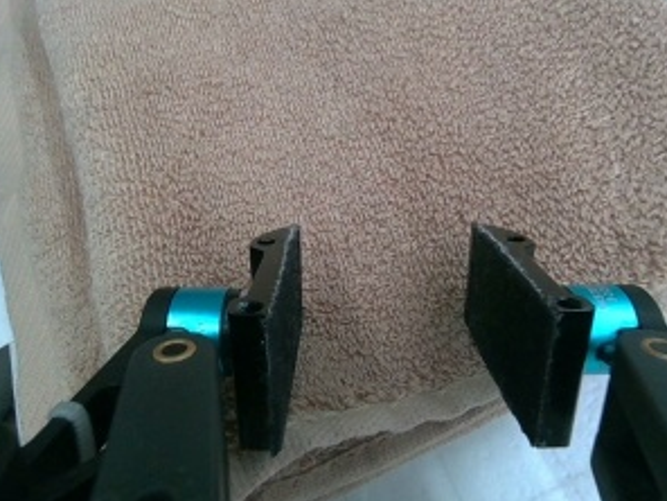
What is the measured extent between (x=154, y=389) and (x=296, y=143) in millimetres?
116

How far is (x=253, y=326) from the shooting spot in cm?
7.4

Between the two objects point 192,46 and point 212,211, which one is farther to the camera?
point 192,46

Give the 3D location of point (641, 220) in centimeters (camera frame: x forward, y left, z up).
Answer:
(11.4, -7.2, 0.7)

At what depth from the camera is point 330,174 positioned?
6.02 inches

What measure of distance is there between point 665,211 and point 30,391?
0.160m

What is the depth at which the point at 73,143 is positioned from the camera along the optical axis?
171 mm

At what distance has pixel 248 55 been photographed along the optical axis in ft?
0.617

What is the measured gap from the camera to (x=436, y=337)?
0.112 m

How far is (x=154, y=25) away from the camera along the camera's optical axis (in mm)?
201

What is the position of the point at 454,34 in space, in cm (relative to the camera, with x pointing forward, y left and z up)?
(17.8, -4.4, 7.9)

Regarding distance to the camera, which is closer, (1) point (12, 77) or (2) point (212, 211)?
(2) point (212, 211)

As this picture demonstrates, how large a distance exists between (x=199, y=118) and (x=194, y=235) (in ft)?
0.178

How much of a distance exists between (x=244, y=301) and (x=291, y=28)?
14.9 cm

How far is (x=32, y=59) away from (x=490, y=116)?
7.13 inches

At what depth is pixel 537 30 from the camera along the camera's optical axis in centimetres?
17.4

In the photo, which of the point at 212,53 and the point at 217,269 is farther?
the point at 212,53

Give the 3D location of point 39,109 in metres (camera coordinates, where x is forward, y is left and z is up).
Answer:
(0.183, 0.111, 0.053)

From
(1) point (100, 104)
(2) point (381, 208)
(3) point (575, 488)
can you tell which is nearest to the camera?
(3) point (575, 488)

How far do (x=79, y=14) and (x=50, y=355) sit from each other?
157 millimetres

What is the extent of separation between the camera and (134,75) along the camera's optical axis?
185 mm

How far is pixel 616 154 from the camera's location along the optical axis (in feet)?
0.435

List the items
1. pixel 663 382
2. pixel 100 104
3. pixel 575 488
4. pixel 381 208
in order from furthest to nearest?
pixel 100 104 > pixel 381 208 > pixel 575 488 > pixel 663 382
